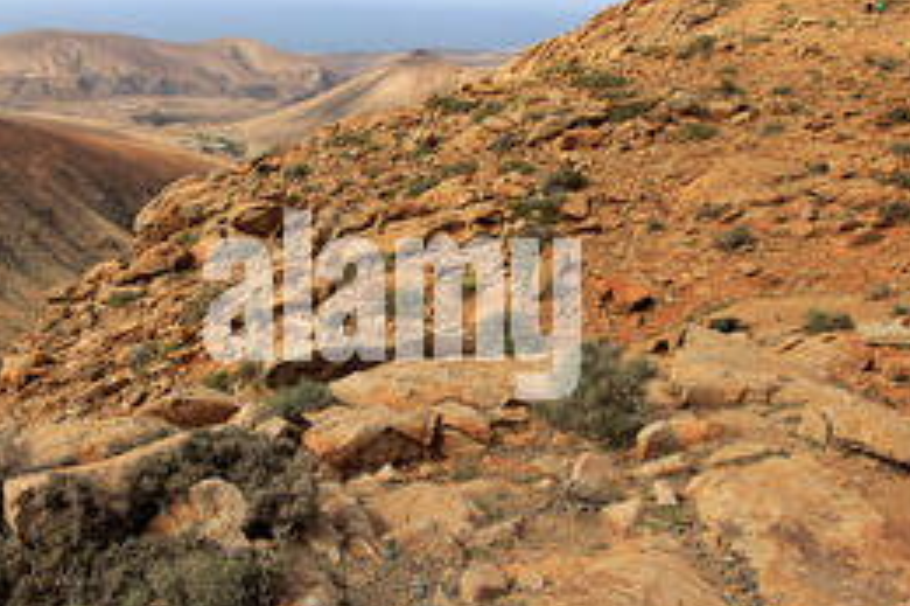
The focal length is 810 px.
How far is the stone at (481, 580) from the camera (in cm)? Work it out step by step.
Endpoints: (457, 583), (513, 582)
Physical span ≈ 31.0 cm
Span in pixels = √((513 − 457)² + (583 − 582)²) = 56 px
Depth = focal length × physical span / span in pixels = 810 × 31.0 / 56 = 448.4 cm
